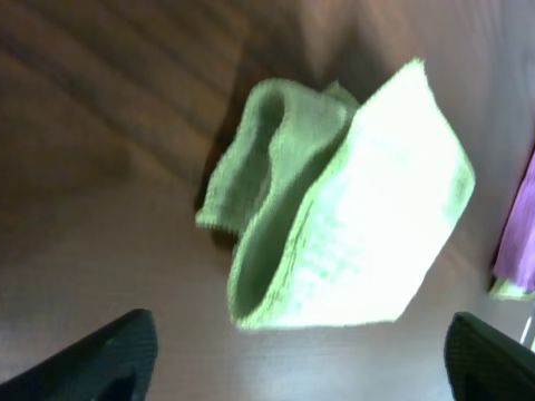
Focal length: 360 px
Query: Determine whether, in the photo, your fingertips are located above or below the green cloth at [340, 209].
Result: below
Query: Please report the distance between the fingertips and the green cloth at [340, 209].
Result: ~67 mm
